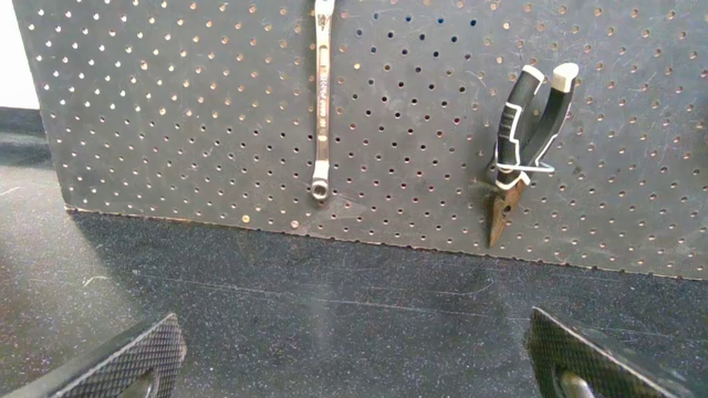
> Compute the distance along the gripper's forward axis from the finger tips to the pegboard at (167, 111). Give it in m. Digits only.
0.262
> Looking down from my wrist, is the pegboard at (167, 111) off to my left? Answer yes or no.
yes
